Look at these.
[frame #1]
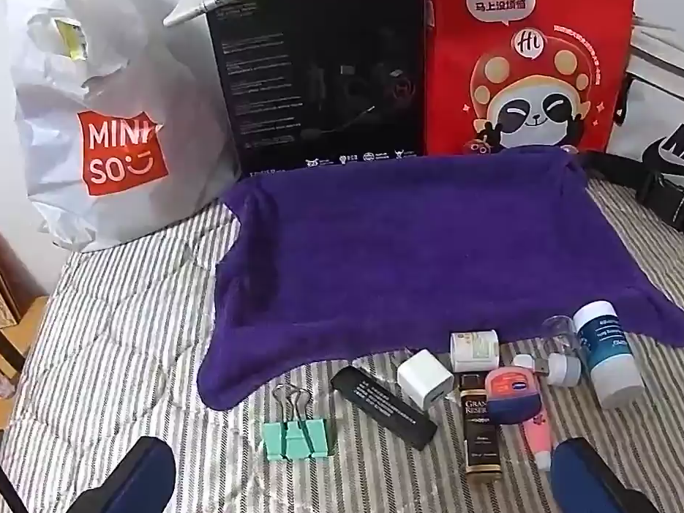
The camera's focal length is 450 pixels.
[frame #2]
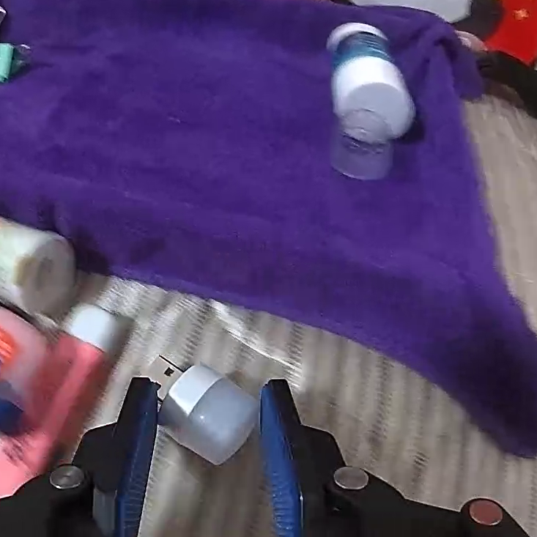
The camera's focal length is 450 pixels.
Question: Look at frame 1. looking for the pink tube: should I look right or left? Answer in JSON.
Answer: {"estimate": "right"}

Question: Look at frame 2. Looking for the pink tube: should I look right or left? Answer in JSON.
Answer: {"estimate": "left"}

